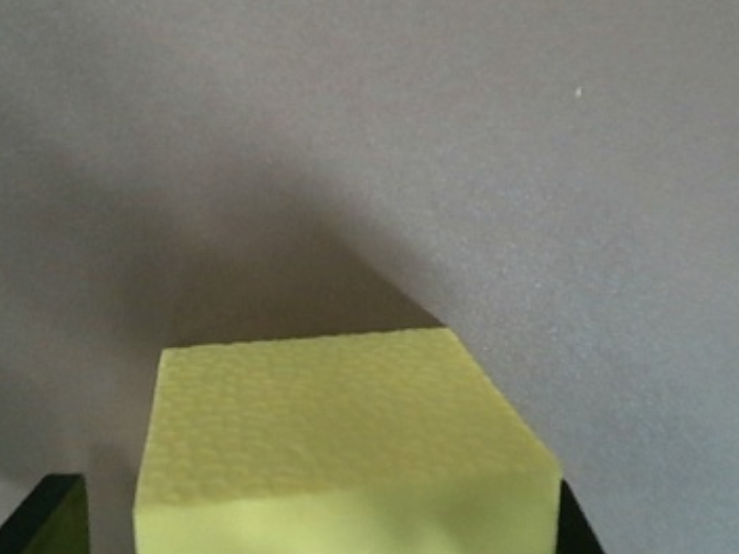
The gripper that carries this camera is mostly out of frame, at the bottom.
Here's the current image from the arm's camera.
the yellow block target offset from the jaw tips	0 in right, 1 in up, 2 in back
